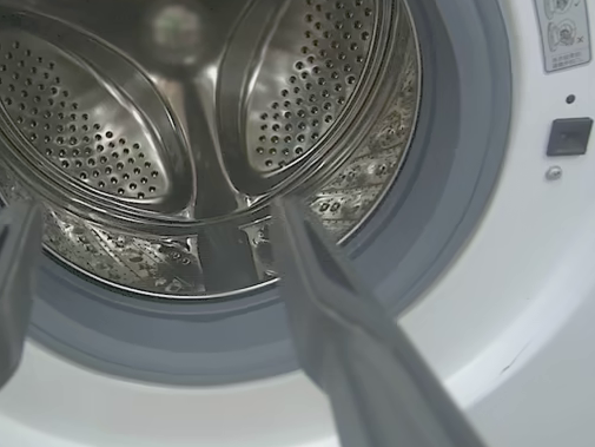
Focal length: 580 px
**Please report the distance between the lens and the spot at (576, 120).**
364 mm

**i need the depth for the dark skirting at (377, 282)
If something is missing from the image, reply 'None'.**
None

